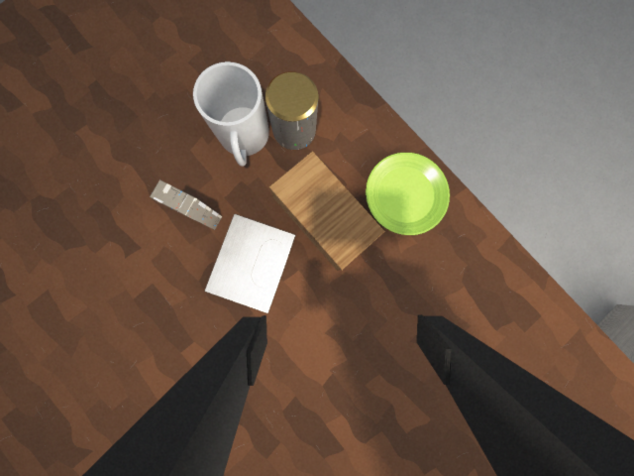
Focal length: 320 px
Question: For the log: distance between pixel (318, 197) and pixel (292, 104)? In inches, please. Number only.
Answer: 5.2

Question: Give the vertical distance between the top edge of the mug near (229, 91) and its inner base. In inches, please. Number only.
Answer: 4.2

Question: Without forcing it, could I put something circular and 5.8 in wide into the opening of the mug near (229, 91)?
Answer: No.

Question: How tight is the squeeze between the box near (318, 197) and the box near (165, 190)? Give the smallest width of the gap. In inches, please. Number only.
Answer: 3.6

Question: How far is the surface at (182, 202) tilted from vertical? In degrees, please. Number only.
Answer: 90

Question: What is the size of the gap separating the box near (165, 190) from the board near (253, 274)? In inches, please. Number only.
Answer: 0.8

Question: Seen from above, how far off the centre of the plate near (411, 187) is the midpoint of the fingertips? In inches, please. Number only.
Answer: 8.8

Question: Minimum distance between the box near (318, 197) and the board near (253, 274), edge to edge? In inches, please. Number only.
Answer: 0.5

